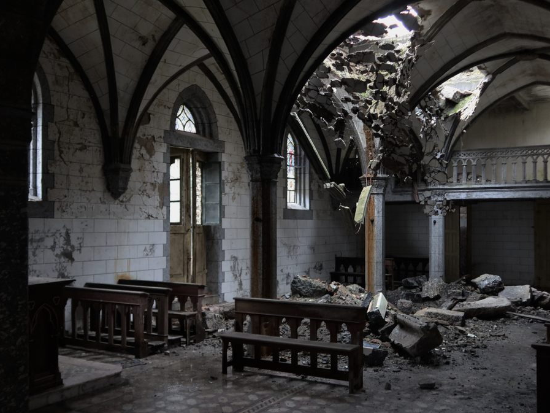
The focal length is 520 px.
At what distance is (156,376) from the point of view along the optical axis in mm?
5612

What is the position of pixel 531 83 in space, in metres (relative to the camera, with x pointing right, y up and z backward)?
(6.19, 2.96, -12.17)

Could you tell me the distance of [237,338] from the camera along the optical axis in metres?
5.45

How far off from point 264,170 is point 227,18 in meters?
1.90

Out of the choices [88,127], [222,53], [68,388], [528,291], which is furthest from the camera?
[528,291]

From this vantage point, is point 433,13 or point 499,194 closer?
point 433,13

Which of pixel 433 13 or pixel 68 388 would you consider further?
pixel 433 13

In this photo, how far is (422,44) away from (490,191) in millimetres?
5307

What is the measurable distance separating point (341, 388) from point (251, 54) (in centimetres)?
411

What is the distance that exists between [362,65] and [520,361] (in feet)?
18.7

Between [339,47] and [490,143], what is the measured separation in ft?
29.3

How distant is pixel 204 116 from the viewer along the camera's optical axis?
34.7 feet

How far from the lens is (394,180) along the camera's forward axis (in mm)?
13610

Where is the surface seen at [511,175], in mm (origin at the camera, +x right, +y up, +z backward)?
(7399, 981, -15841)

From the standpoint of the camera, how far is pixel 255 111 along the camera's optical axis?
21.9ft

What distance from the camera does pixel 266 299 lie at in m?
6.06

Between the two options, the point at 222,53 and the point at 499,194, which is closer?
the point at 222,53

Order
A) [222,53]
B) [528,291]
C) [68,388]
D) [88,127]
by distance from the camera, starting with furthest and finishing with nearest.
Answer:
[528,291] → [88,127] → [222,53] → [68,388]

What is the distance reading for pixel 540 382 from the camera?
361 cm

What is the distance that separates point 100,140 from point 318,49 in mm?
3864

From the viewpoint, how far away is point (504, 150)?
41.5 feet

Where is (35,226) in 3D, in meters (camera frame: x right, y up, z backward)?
(-3.33, -0.28, -7.44)

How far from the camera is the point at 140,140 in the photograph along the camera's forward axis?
913 centimetres
